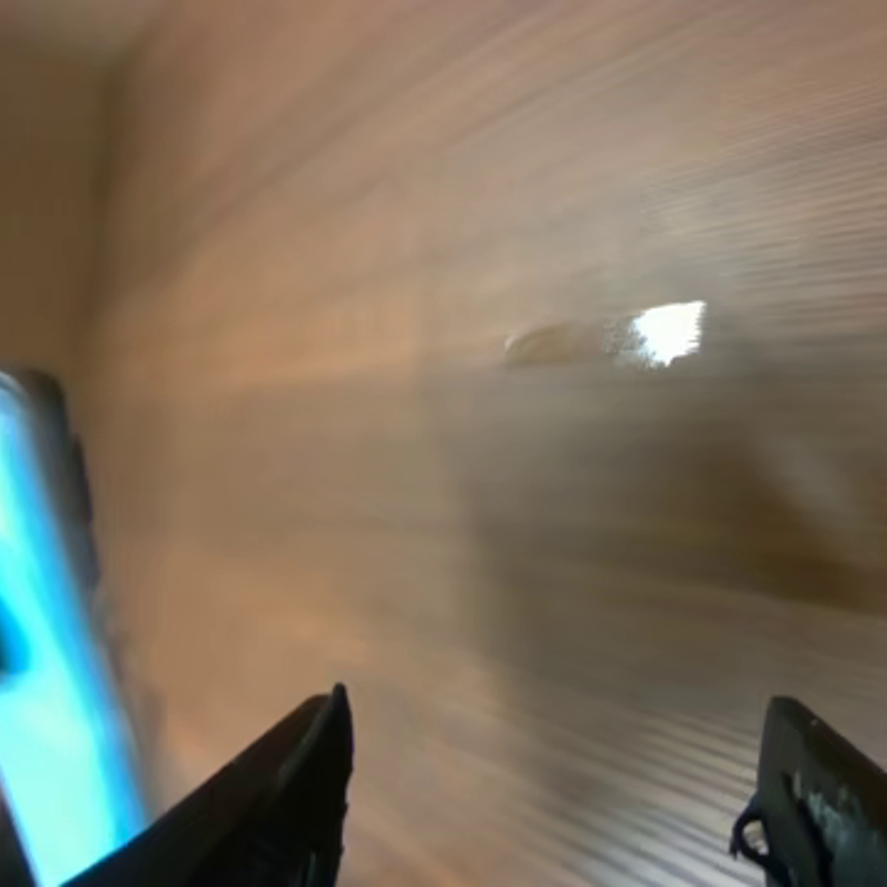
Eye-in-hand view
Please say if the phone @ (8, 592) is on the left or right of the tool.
left

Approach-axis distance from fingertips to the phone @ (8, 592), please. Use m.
about 0.04 meters

